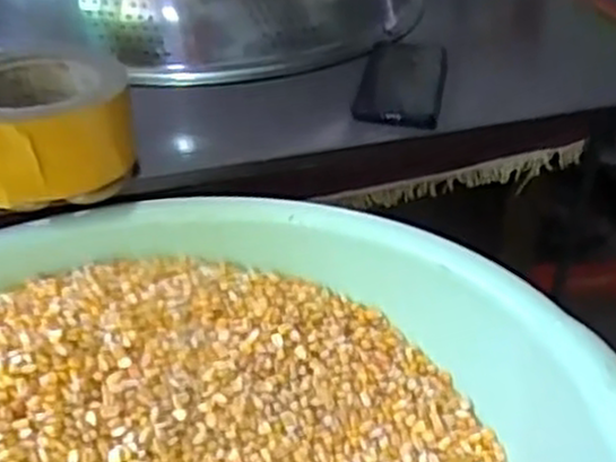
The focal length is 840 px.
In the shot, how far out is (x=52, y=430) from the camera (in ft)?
1.841

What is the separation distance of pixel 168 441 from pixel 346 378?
0.430ft

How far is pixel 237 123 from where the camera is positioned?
1054 millimetres

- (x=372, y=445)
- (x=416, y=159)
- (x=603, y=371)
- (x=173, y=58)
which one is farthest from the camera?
(x=173, y=58)

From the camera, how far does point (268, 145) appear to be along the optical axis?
3.479 ft

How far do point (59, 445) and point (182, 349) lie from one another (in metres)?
0.102

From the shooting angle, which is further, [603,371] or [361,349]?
[361,349]

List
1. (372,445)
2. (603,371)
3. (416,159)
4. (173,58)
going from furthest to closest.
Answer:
1. (173,58)
2. (416,159)
3. (372,445)
4. (603,371)

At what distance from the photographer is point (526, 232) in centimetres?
96.3

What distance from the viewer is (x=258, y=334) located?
0.619 metres

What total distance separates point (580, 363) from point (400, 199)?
0.382 metres

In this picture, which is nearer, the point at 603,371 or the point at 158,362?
the point at 603,371

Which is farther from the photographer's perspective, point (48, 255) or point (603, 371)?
point (48, 255)

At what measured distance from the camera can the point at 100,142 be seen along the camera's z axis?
2.050ft

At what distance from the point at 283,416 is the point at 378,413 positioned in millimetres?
69

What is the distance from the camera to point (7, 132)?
581mm

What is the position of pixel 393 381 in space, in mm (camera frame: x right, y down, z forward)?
(65, 112, 617)

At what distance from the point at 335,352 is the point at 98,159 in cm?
21.8

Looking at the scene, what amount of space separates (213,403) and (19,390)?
122 mm

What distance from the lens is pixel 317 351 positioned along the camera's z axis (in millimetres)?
621

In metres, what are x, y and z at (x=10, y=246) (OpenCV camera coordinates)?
(-0.210, 0.013, 0.643)

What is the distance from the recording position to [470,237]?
3.179 feet

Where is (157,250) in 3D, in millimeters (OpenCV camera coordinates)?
(-113, 16, 674)
